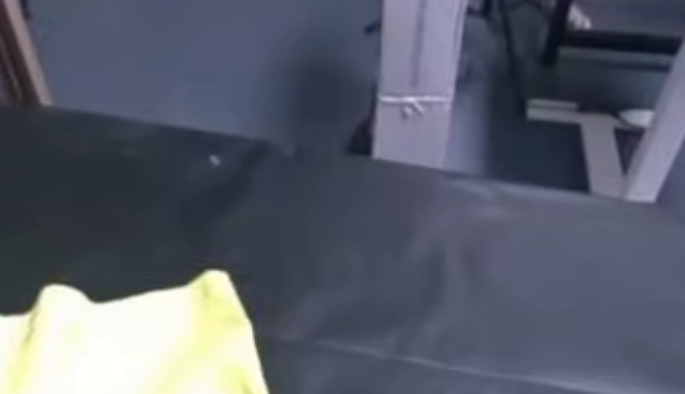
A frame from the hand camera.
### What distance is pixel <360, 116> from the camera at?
1.938 metres or so.

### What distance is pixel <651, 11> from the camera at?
2.418 metres or so.

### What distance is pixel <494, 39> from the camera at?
2.175 metres or so.

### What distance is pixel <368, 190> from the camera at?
0.352 metres or so.

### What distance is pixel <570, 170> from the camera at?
1.689 metres or so.

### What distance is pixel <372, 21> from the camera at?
2.384 metres or so.

